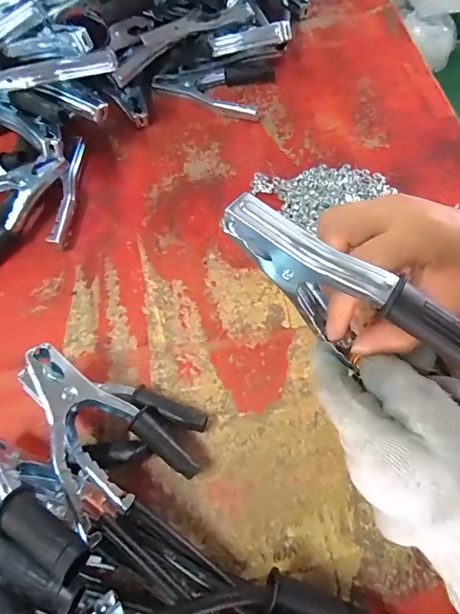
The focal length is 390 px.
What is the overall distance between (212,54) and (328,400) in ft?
1.356

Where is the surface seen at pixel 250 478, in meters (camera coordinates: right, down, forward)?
(0.018, 0.128, 0.312)

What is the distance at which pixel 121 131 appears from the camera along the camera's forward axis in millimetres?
459

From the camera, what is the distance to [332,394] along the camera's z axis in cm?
21.1

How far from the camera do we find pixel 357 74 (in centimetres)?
45.8

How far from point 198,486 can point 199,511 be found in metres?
0.016

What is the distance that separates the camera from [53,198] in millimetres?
430

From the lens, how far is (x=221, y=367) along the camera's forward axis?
1.132 ft

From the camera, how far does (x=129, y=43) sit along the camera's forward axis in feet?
1.488

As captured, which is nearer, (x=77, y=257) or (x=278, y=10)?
(x=77, y=257)

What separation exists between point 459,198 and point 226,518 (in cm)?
36.8

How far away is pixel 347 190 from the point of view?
379 millimetres

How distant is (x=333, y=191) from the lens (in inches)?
14.97

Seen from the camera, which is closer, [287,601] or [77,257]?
[287,601]

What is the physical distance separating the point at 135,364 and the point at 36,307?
0.118m

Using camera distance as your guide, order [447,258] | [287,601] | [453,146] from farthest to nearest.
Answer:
[453,146]
[287,601]
[447,258]

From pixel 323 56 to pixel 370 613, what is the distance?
56.8 centimetres

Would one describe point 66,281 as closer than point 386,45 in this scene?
Yes

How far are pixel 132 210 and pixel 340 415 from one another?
0.308 meters

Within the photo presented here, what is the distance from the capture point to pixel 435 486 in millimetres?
178

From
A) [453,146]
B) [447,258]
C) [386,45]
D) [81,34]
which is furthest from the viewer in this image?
[386,45]

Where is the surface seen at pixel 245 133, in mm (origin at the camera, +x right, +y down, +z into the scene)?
(19, -206, 443)

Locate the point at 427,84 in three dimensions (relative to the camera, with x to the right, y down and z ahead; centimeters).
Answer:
(24.4, -27.5, 44.1)
